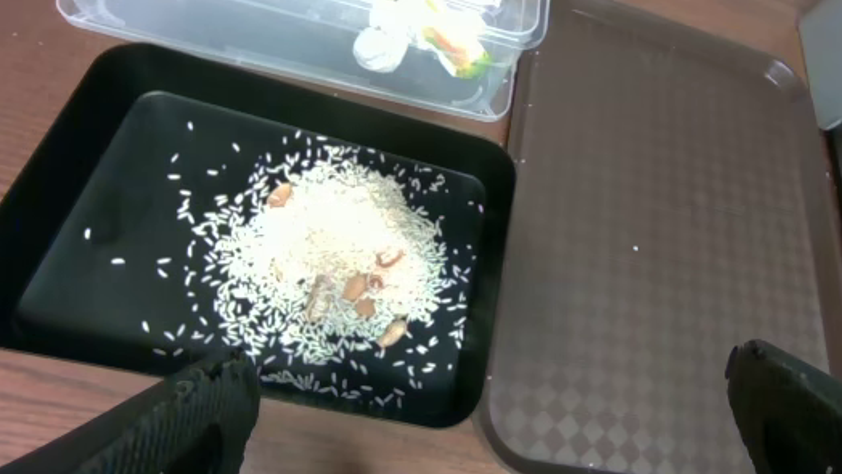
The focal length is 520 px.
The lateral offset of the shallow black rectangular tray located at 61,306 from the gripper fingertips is 9 inches left.
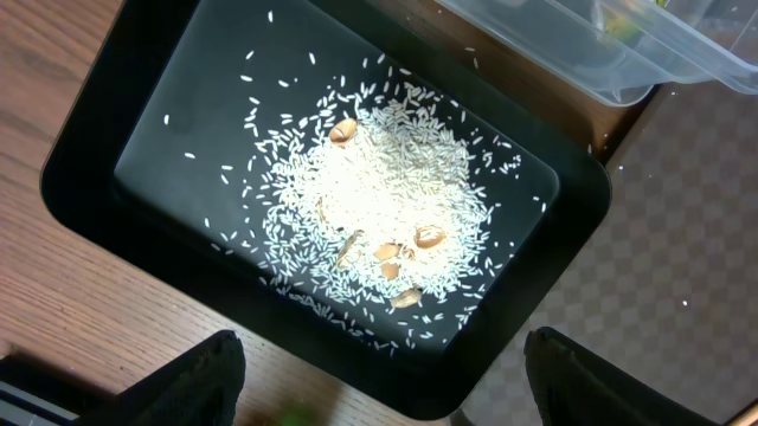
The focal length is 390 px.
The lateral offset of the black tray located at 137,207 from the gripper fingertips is 6 inches left.
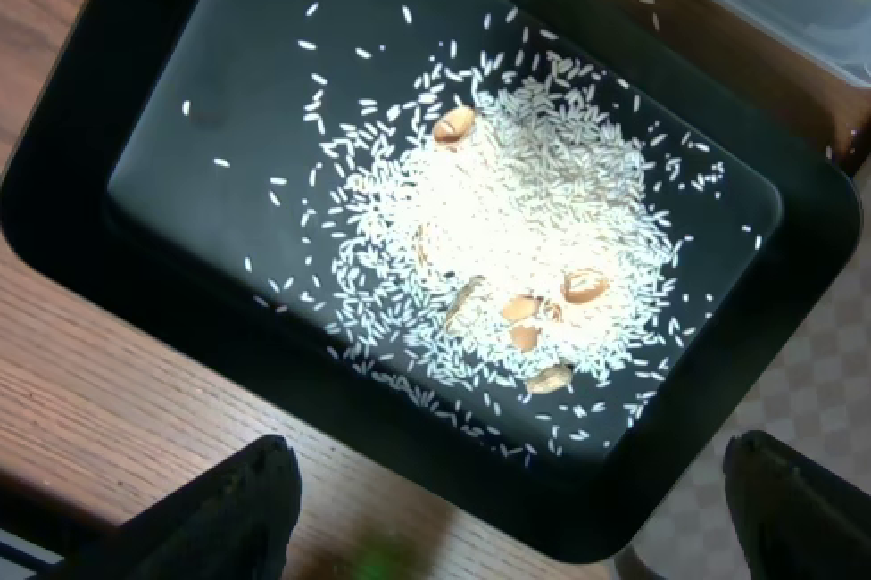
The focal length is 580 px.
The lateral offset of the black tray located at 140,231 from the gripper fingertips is 6 inches left.
